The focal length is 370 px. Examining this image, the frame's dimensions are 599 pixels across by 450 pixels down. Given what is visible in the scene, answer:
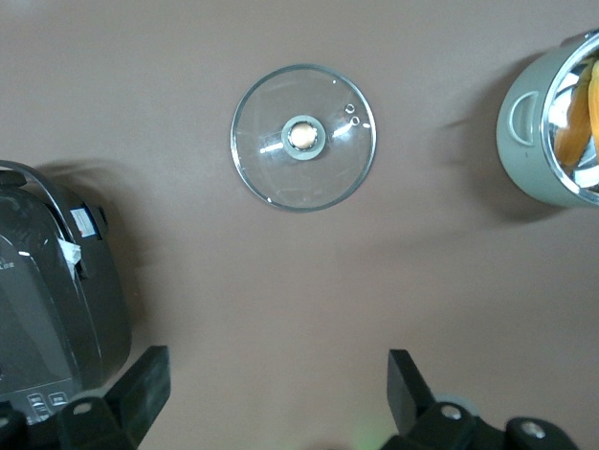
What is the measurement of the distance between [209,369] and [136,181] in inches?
14.12

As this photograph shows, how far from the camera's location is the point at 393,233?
0.636 m

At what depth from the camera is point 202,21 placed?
0.599 metres

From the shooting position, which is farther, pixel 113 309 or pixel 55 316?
pixel 113 309

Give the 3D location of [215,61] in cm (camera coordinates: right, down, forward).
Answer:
(-13.6, -26.6, 60.6)

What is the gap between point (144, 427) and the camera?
4.92 inches

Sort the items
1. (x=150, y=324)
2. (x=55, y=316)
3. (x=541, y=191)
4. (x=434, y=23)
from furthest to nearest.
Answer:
(x=150, y=324), (x=434, y=23), (x=541, y=191), (x=55, y=316)

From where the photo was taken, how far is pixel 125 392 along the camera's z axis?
0.377ft

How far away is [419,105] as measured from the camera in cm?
61.0

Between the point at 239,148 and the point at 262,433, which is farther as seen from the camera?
the point at 262,433

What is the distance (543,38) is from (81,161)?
0.788 meters

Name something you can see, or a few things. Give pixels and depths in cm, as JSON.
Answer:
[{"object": "pot", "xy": [531, 139], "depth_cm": 49.7}]

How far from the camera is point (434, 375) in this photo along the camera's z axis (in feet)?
2.191

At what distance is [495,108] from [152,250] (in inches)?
24.68

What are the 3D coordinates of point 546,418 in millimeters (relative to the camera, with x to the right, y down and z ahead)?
(459, 359, 674)

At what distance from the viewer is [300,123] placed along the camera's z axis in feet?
1.997

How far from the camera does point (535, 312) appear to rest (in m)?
0.649

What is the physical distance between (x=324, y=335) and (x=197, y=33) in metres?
0.553
